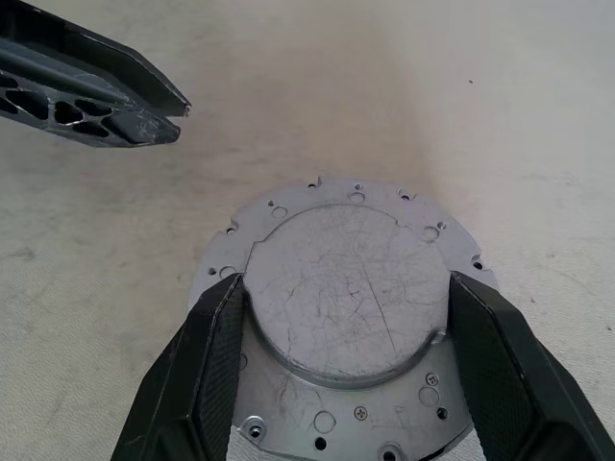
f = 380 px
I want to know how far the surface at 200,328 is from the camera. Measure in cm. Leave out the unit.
7.5

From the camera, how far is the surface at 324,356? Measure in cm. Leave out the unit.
8.7

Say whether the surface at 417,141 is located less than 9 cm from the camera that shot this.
no

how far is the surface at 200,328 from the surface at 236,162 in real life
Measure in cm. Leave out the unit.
12.5

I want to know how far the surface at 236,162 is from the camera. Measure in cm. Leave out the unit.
18.8

